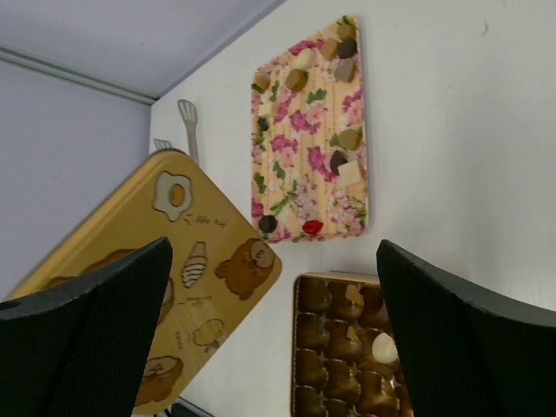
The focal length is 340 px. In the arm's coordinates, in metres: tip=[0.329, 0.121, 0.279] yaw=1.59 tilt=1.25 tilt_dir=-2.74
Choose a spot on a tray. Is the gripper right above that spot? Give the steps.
Tray: at (307, 129)
Where the gripper would land: (477, 265)
Gap right in the picture ≈ -0.197 m
Gap up in the picture ≈ 0.196 m
Picture right, in the arm's axes = (cos(yaw), sin(yaw)) = (cos(1.59), sin(1.59)) = (-0.019, 1.000)
Picture up, in the arm's axes = (-sin(yaw), cos(yaw)) = (-1.000, -0.019)
Move = gap right * picture right + gap up * picture up = -0.197 * (-0.019, 1.000) + 0.196 * (-1.000, -0.019) = (-0.192, -0.201) m
New position = tip + move = (0.329, 0.121) + (-0.192, -0.201) = (0.137, -0.080) m
Length of the move = sqrt((-0.192)^2 + (-0.201)^2) = 0.278 m
Lined up (within 0.02 m)? 0.278 >= 0.02, so no
